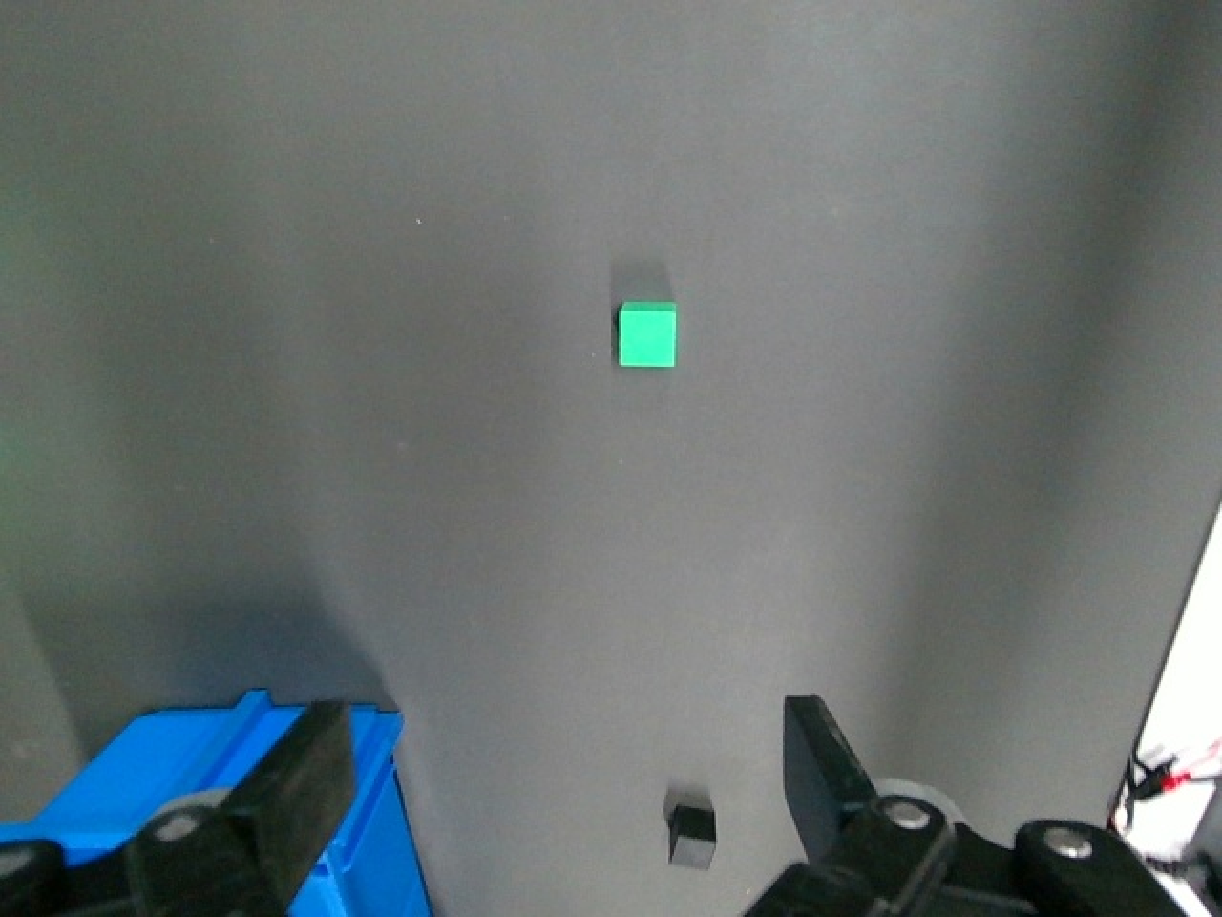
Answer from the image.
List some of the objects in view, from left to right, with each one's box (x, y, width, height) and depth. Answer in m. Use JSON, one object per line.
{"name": "blue plastic bin", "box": [0, 692, 430, 225], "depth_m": 0.585}
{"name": "green cube", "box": [619, 302, 59, 67], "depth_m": 0.466}
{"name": "black cube", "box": [668, 804, 48, 65], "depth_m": 0.634}

